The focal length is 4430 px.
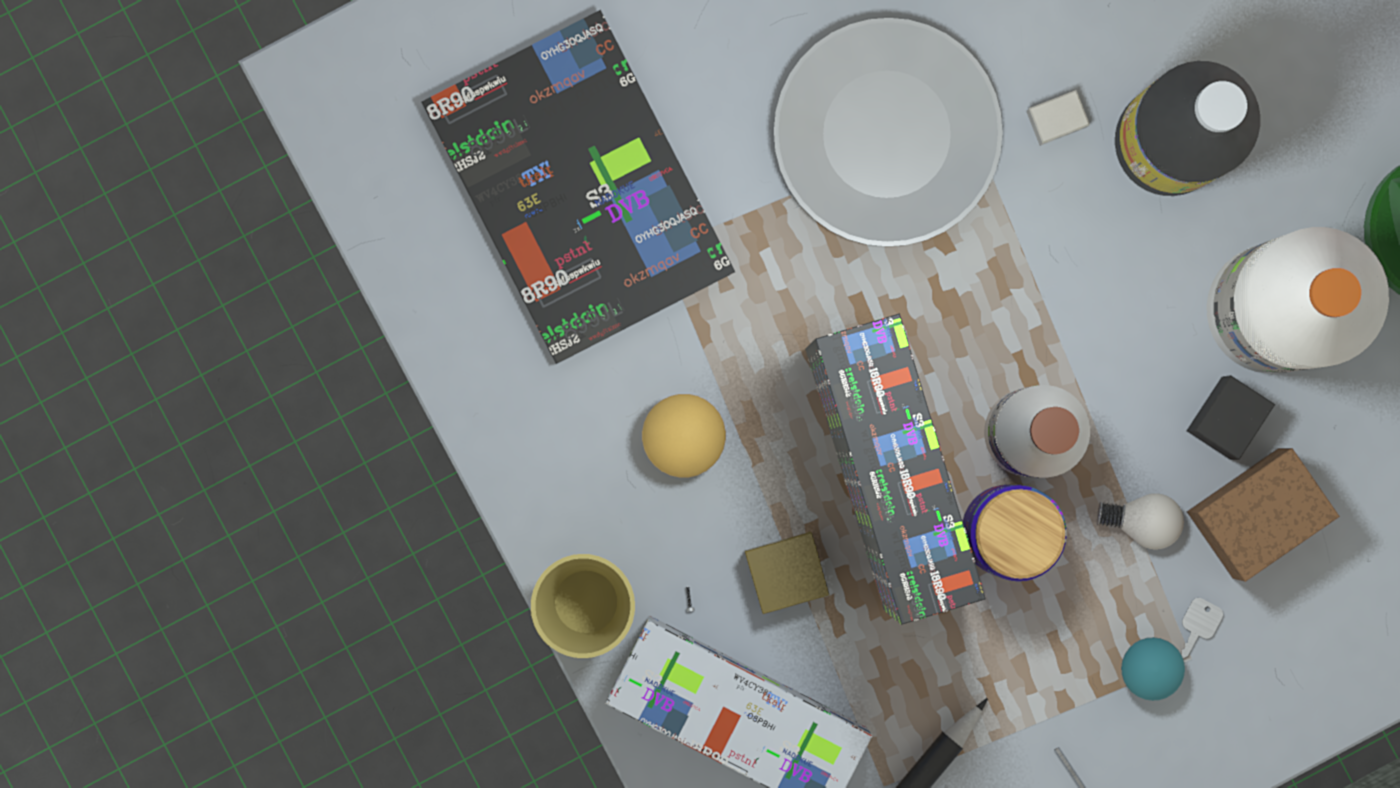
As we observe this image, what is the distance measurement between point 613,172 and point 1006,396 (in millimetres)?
307

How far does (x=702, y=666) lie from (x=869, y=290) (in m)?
0.291

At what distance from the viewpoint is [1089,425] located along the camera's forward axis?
113.16 inches

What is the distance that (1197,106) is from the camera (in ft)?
8.918

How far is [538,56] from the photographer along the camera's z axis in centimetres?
300.3

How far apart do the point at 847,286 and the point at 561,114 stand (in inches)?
8.92

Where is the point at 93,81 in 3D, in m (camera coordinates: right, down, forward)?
(-0.537, -0.276, 3.920)

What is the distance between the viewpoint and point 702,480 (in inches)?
118.62

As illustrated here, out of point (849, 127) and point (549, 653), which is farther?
point (549, 653)

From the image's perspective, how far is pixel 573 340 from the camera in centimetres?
300.0

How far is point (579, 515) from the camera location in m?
3.013

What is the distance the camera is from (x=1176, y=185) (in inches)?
114.43

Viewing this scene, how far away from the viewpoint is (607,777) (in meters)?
3.911

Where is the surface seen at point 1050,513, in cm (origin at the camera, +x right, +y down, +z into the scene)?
(22.8, 7.8, 287.8)

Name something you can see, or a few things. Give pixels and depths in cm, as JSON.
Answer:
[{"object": "key", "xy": [1200, 622], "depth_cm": 300.7}, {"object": "plate", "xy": [888, 132], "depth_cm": 301.1}]

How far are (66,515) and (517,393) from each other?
1006 mm

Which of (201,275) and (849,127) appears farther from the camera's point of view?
(201,275)
